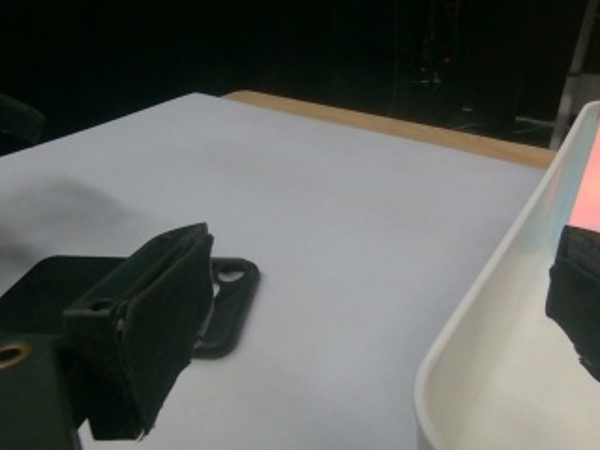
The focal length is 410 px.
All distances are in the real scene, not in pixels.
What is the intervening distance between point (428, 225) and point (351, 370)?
0.146m

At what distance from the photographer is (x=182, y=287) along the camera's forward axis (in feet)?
0.264

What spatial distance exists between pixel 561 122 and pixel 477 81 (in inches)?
19.47

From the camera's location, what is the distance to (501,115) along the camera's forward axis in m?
1.621

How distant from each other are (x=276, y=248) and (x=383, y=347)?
0.390 ft

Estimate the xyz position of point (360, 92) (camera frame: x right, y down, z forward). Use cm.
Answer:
(24.2, -52.0, 158.6)

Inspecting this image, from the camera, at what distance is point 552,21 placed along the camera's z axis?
1421 mm

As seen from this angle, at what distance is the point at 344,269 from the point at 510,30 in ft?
5.398

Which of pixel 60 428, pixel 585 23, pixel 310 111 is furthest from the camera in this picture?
pixel 585 23

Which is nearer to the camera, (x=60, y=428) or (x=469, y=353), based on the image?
(x=60, y=428)

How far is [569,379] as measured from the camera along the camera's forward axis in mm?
192

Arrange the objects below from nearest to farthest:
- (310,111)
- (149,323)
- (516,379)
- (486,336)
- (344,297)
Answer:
(149,323) → (486,336) → (516,379) → (344,297) → (310,111)

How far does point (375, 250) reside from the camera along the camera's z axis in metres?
0.297

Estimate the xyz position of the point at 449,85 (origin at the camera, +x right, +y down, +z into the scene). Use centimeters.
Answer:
(71.8, -67.2, 189.5)

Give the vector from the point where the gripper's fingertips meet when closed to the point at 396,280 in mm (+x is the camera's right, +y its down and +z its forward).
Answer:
(45, 31, 157)

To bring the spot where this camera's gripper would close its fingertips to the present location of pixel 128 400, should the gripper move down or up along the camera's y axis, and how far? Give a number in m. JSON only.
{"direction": "down", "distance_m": 0.021}

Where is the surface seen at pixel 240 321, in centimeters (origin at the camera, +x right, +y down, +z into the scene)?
(-3.4, 5.7, 24.7)

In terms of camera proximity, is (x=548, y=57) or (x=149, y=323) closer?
(x=149, y=323)

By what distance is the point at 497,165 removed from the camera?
0.385 metres

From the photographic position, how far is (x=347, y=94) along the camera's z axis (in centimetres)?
160.9

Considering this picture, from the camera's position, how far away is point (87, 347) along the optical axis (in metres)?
0.064

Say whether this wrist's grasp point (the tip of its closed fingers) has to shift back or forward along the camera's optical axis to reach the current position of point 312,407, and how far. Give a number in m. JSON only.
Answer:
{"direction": "forward", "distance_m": 0.090}

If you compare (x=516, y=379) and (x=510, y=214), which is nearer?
(x=516, y=379)

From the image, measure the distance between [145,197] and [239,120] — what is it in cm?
20.2

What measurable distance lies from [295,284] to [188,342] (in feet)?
0.643

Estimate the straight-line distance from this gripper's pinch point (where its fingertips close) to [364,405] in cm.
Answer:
12.1

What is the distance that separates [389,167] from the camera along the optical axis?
1.325 feet
